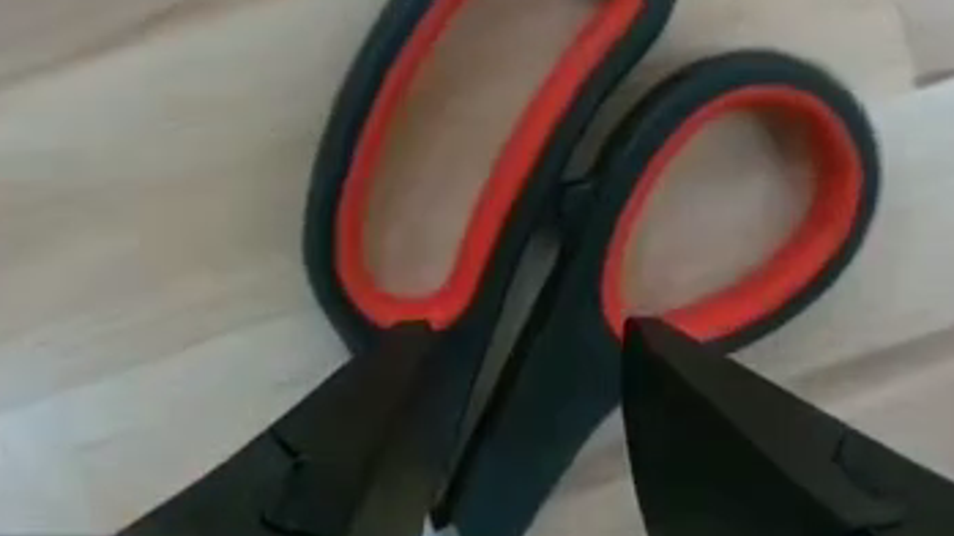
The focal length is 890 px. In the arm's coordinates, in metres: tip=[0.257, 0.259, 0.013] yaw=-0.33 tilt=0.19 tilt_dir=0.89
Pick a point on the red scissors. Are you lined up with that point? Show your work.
Red scissors: at (569, 132)
Where the gripper would land: (513, 305)
Gap right in the image ≈ 0.008 m
Gap up in the image ≈ 0.025 m
Image right, in the arm's axes = (cos(yaw), sin(yaw)) = (cos(-0.33), sin(-0.33)) = (0.946, -0.324)
Image up, in the arm's axes = (-sin(yaw), cos(yaw)) = (0.324, 0.946)
Move = gap right × image right + gap up × image up = 0.008 × (0.946, -0.324) + 0.025 × (0.324, 0.946) = (0.016, 0.021) m
Goal = tip + move = (0.257, 0.259) + (0.016, 0.021) = (0.273, 0.280) m
Distance to move = √(0.016² + 0.021²) = 0.026 m
Lined up (within 0.02 m)? 0.026 ≥ 0.02, so no
